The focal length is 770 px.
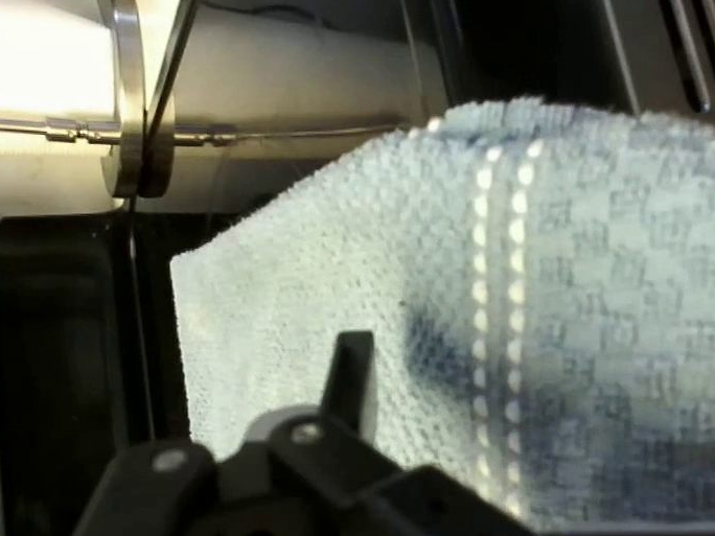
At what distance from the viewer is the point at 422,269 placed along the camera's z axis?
16.2 cm

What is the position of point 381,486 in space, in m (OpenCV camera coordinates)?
(0.003, 0.028, 0.097)

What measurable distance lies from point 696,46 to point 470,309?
12.0 centimetres

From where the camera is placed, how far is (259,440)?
122 millimetres

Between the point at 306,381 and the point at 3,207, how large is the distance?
603mm

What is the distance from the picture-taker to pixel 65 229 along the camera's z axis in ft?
2.382

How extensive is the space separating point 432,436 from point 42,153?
513 mm

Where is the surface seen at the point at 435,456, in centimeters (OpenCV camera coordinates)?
(1.7, 4.1, 16.5)

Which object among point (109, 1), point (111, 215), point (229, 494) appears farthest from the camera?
point (111, 215)

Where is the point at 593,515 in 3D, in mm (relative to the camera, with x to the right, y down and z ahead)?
(44, 46, 137)

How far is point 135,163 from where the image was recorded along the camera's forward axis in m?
0.589

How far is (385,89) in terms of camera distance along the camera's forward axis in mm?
213

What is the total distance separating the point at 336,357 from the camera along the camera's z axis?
145mm

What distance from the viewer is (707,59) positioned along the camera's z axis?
211 mm

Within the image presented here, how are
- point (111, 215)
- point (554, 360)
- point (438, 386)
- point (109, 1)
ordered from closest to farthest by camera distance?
point (554, 360), point (438, 386), point (109, 1), point (111, 215)

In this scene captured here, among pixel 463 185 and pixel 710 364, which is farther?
pixel 463 185

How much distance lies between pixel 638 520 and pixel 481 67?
106 mm

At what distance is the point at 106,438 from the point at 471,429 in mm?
572

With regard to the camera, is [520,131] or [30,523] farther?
[30,523]

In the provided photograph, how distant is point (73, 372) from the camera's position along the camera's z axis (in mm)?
677

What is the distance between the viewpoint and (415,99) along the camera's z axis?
19.7 cm

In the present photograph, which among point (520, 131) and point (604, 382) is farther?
point (520, 131)

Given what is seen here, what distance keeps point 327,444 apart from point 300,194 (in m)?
0.111
